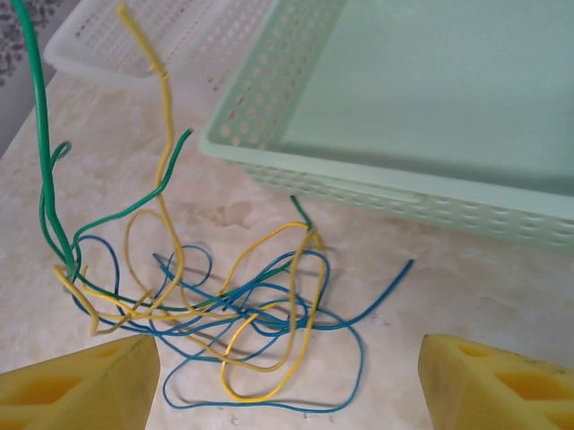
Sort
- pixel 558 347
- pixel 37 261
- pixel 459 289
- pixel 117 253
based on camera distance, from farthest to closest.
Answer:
pixel 37 261
pixel 117 253
pixel 459 289
pixel 558 347

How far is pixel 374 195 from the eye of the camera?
0.224 metres

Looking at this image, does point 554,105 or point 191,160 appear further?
point 191,160

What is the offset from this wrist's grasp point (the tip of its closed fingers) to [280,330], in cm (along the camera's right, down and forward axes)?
(-0.6, 4.7, 16.8)

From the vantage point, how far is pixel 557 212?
0.479 feet

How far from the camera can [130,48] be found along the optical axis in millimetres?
464

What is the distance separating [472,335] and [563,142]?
0.468ft

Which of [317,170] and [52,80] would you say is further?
[52,80]

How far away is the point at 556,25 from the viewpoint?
269 millimetres

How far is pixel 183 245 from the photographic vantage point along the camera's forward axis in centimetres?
33.6

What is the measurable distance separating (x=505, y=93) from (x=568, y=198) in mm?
153

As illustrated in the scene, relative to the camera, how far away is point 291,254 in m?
0.283

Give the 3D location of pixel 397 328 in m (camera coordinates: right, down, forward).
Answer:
(0.072, 0.071, 0.229)

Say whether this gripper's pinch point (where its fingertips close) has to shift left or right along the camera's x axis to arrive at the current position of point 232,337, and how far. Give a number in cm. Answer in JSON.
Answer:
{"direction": "left", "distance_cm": 4.2}

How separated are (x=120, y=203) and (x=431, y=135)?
1.093 ft

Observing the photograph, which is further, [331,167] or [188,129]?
[188,129]

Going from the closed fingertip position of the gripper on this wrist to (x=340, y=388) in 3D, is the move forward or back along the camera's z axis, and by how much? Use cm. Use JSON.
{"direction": "forward", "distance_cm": 13.5}

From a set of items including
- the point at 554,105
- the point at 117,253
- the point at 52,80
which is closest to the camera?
the point at 554,105

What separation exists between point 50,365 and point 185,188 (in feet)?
1.008

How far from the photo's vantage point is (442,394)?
0.081m

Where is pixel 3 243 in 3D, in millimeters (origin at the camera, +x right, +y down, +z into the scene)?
(-385, 33, 472)

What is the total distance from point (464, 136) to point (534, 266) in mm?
106

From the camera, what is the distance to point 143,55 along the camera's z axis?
0.476m

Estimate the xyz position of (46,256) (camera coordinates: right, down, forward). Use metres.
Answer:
(-0.290, 0.046, 0.420)

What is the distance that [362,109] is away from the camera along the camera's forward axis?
0.313 meters

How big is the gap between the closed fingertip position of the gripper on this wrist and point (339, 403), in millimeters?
159

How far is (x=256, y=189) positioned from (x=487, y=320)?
209 mm
